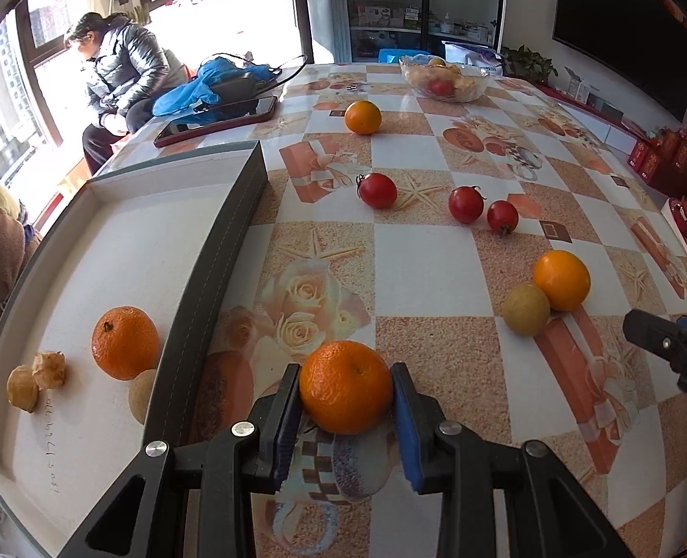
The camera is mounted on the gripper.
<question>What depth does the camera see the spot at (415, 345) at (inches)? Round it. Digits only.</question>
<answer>5</answer>
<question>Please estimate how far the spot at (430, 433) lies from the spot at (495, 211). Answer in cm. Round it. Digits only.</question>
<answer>14</answer>
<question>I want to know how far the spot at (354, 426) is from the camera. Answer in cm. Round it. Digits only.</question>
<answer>9</answer>
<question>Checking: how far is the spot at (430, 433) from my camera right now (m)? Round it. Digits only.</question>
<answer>0.07</answer>
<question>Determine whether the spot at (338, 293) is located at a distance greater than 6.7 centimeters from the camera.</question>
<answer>yes</answer>
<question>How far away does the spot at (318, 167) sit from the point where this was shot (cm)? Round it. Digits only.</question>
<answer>22</answer>
